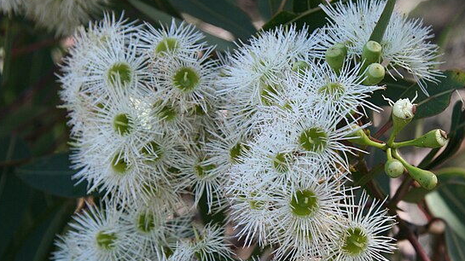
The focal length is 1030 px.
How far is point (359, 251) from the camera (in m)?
0.308
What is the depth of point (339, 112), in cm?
30.4
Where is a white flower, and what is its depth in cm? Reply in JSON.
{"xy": [394, 40], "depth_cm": 32.7}
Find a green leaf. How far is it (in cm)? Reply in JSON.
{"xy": [320, 17], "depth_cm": 34.9}
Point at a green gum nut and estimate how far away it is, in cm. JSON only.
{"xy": [427, 140], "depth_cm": 30.2}
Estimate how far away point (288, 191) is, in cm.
30.0
